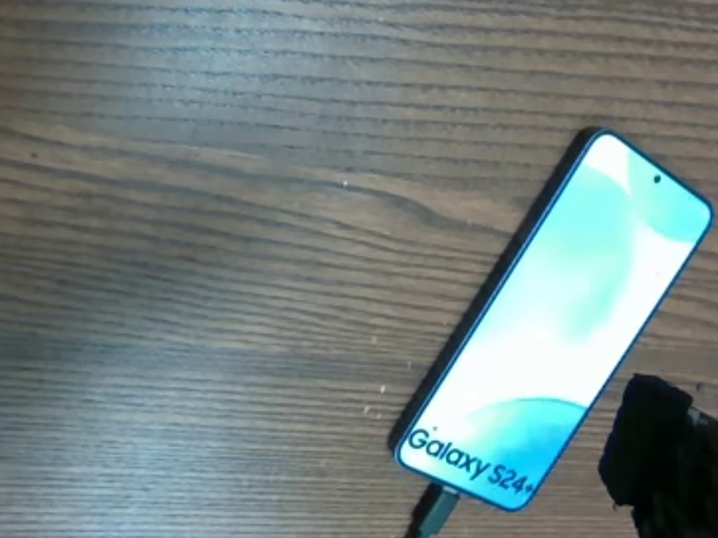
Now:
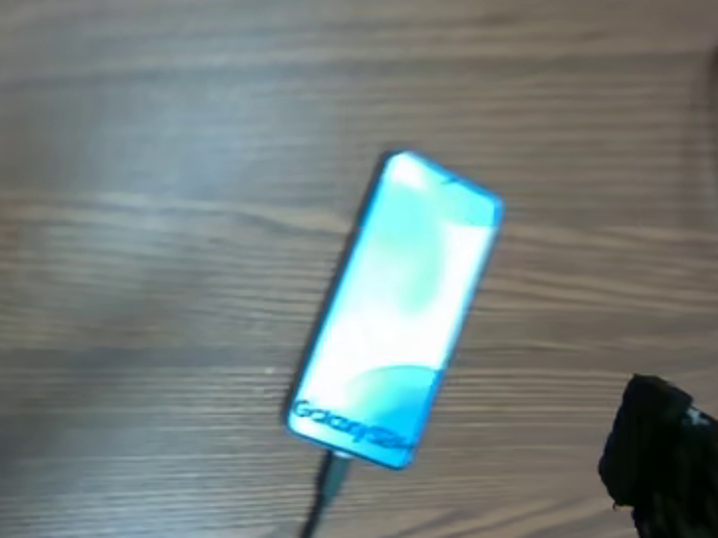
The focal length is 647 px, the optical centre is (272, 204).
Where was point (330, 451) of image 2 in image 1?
[438, 485]
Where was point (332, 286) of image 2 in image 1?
[478, 294]
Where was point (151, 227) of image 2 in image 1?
[265, 200]
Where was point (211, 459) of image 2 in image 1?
[297, 482]
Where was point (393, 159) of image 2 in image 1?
[594, 142]
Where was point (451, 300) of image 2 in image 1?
[621, 327]
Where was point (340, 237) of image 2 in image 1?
[504, 235]
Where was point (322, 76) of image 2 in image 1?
[524, 11]
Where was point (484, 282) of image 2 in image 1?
[664, 305]
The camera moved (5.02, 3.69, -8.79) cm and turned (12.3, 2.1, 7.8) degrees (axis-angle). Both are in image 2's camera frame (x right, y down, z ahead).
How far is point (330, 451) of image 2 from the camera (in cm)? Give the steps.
Match in image 1: (438, 485)
Lens distortion: small
Without the rotation = (438, 485) rotated by (-12.3, -2.1, -7.8) degrees = (483, 637)
Disparity in y = 637 - 451 = 186 px
Pixels from centre = 637 - 204 = 433 px
Depth = (focal length * move down - pixels from centre * move ahead) / disparity = (647 * 3.69 - 433 * (-8.79)) / 186 = (2387.43 - (-3806.07)) / 186 = 6193.5 / 186 = 33.3 cm
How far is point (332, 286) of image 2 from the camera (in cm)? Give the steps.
Match in image 1: (478, 294)
Lens distortion: small
Without the rotation = (478, 294) rotated by (-12.3, -2.1, -7.8) degrees = (482, 411)
Disparity in x = 482 - 332 = 150 px
Pixels from centre = 482 - 272 = 210 px
Depth = (focal length * move right - pixels from centre * move ahead) / disparity = (647 * 5.02 - 210 * (-8.79)) / 150 = (3247.94 - (-1845.9)) / 150 = 5093.84 / 150 = 34.0 cm
